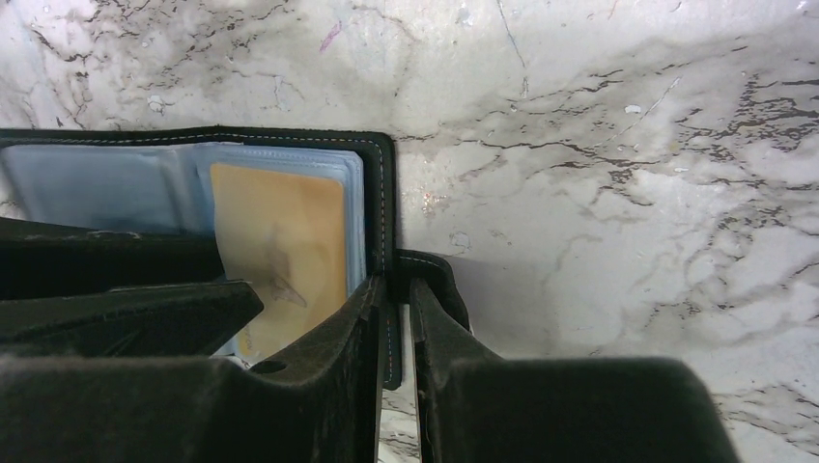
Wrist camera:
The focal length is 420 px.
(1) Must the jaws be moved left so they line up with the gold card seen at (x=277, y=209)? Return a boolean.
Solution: True
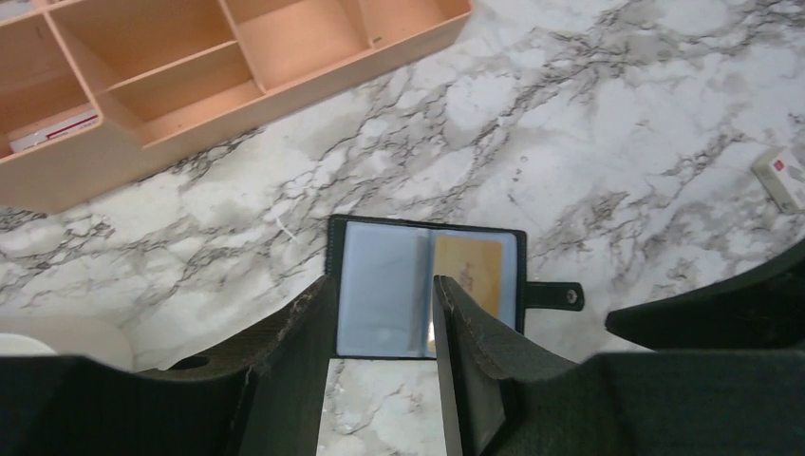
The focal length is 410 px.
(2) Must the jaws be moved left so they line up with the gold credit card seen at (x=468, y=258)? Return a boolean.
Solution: False
